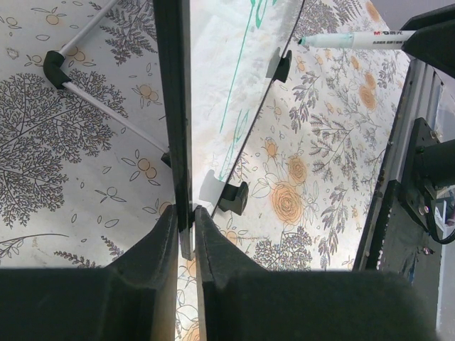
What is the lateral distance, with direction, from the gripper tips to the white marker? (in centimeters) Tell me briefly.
From here, 11.2 cm right.
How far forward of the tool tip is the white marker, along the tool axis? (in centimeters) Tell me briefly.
Approx. 9.2 cm.
